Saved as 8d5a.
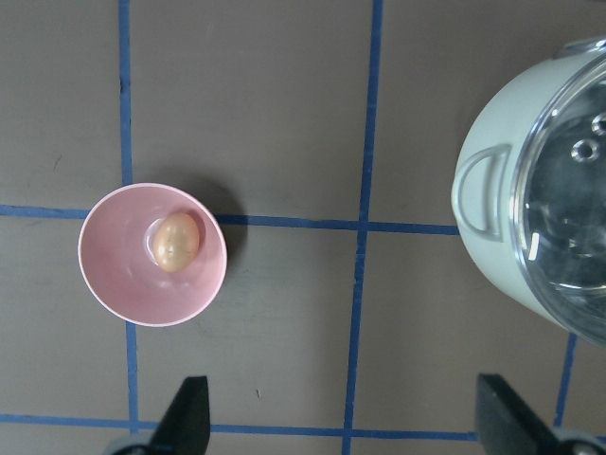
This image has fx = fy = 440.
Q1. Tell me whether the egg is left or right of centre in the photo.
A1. Left

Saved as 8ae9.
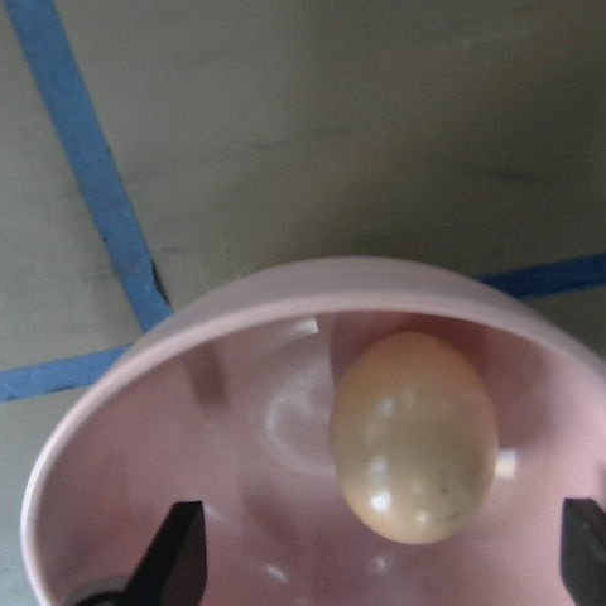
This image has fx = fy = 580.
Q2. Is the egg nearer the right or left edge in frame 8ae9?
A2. Right

